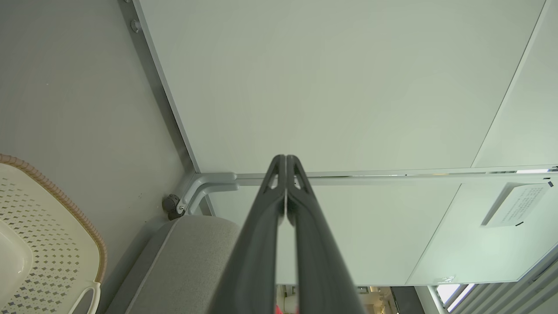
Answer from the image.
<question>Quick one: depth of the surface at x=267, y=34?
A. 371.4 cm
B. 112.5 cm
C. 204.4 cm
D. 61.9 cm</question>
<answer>D</answer>
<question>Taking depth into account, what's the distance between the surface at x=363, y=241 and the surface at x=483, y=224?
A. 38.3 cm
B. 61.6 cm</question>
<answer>B</answer>
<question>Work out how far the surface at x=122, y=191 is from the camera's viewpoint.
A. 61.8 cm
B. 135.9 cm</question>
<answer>A</answer>
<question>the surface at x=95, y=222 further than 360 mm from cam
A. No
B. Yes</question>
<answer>B</answer>
